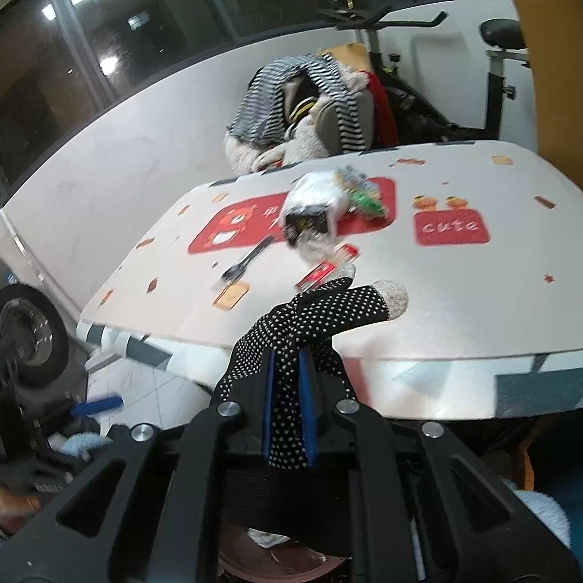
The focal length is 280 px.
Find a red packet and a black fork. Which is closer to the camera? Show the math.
Red packet: pixel (320, 274), depth ≈ 30.4 cm
Black fork: pixel (246, 263), depth ≈ 38.9 cm
Compare the depths: 30.4 < 38.9
Closer: red packet
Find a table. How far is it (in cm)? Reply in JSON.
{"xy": [441, 287], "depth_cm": 23.4}
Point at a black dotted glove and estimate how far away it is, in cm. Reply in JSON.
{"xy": [320, 314], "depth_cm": 13.2}
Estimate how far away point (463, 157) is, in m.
0.41
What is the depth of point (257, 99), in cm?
89.1
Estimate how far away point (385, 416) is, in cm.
18.3
